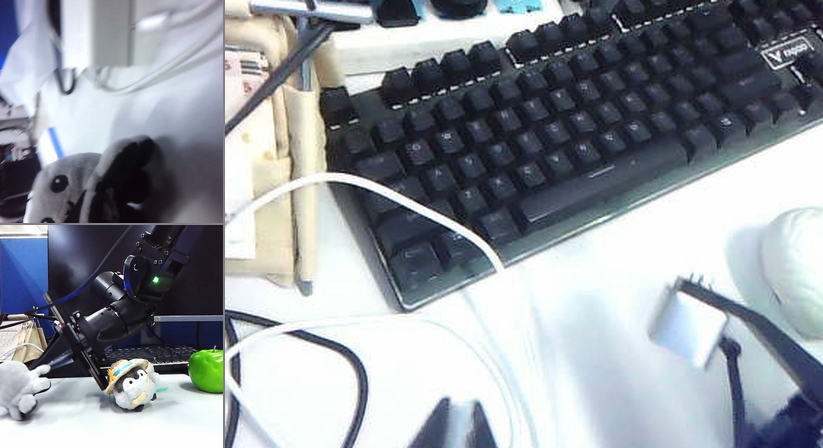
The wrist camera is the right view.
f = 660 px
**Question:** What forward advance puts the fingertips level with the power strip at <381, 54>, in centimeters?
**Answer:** Estimated 33 cm.

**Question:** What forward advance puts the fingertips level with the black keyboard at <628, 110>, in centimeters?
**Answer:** Estimated 31 cm.

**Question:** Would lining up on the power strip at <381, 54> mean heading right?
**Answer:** no

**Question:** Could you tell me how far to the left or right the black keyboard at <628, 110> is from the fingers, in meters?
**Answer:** It comes to 0.07 m right.

